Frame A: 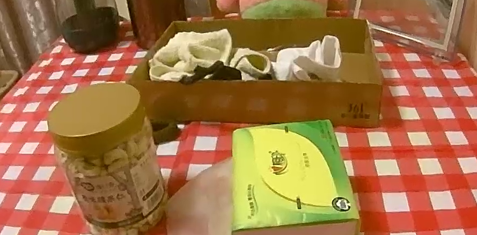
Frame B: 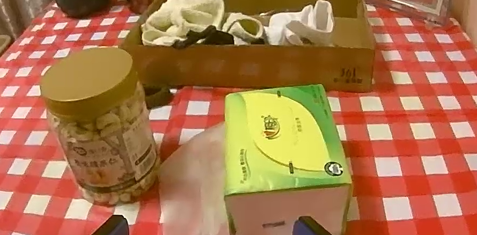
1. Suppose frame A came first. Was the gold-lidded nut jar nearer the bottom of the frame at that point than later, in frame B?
yes
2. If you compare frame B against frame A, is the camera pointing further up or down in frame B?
down
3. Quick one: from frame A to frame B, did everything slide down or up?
up
